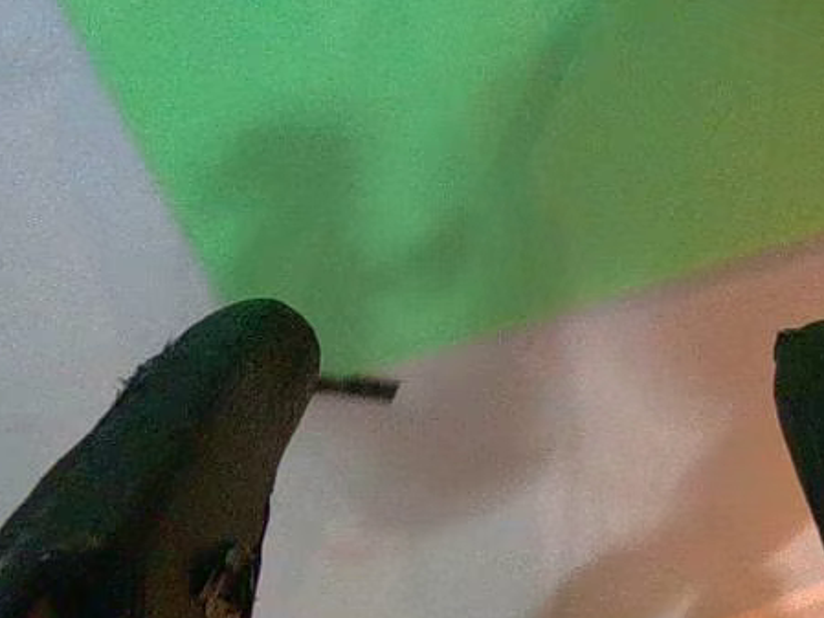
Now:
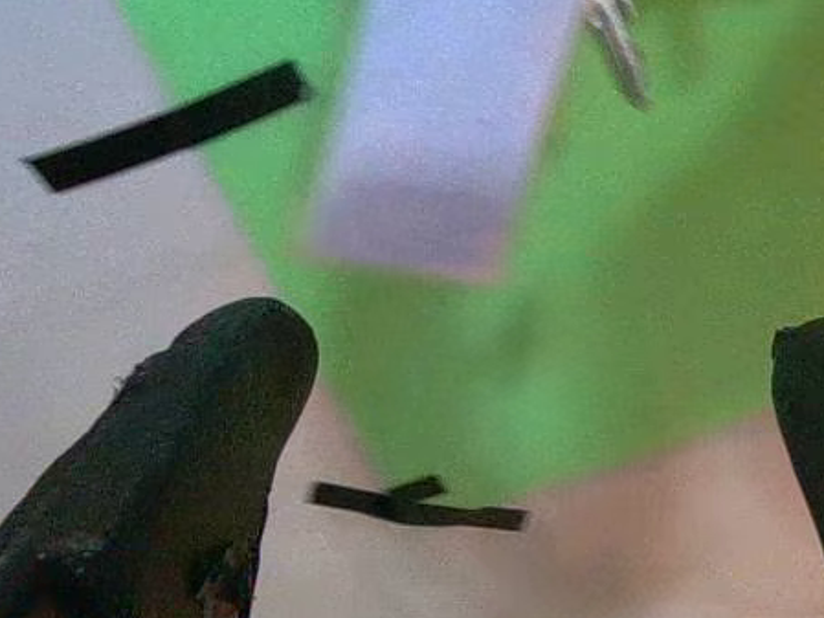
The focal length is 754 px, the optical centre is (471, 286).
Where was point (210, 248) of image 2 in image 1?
[39, 55]
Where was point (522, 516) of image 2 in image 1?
[397, 383]
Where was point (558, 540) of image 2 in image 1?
[434, 409]
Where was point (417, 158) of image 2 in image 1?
moved
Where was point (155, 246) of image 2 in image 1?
out of view
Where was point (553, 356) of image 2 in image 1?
[434, 210]
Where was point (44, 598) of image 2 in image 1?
on the gripper
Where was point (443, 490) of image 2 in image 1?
hidden
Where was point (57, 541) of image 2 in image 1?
on the gripper
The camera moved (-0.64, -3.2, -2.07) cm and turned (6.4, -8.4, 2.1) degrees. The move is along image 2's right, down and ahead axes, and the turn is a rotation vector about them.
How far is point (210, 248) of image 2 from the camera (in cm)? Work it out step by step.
Same point in image 1: (39, 55)
Lens distortion: small
With the camera's turn undone = (39, 55) rotated by (-6.4, 8.4, -2.1) degrees = (178, 169)
Shift in y = 169 - 248 = -79 px
Pixels from centre = 169 - 286 = -117 px
Depth = (focal length * move down - pixels from centre * move ahead) / shift = (754 * (-3.2) - (-117) * (-2.07)) / (-79) = (-2412.8 - 242.19) / (-79) = -2654.99 / (-79) = 33.6 cm
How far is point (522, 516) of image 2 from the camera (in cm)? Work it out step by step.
Same point in image 1: (397, 383)
Lens distortion: small
With the camera's turn undone = (397, 383) rotated by (-6.4, 8.4, -2.1) degrees = (513, 471)
Shift in y = 471 - 516 = -45 px
Pixels from centre = 471 - 286 = 185 px
Depth = (focal length * move down - pixels from centre * move ahead) / shift = (754 * (-3.2) - 185 * (-2.07)) / (-45) = (-2412.8 - (-382.95)) / (-45) = -2029.85 / (-45) = 45.1 cm
